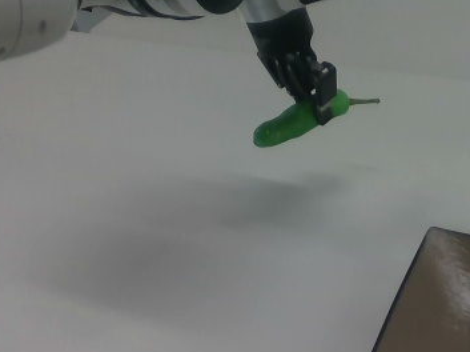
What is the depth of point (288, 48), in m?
0.97
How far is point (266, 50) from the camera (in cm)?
98.0
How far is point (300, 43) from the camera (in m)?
0.98
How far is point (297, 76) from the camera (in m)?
1.01
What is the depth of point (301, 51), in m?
0.98
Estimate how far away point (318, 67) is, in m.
0.99
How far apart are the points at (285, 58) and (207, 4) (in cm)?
19.9
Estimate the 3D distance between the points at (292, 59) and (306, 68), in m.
0.02
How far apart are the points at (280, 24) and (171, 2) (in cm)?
15.4
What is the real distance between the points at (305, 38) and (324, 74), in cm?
4.9
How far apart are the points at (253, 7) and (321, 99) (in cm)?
15.0
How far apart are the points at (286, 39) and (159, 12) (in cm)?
16.2
